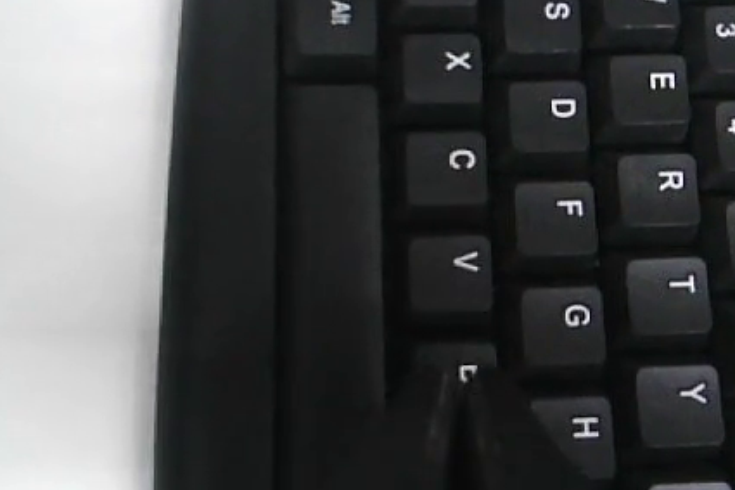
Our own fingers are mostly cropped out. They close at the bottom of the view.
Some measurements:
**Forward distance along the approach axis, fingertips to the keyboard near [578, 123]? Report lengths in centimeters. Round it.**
5 centimeters.

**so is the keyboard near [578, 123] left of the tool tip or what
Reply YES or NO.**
NO.

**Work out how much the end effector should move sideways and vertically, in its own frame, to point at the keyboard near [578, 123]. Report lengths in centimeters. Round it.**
2 centimeters right, 4 centimeters up.

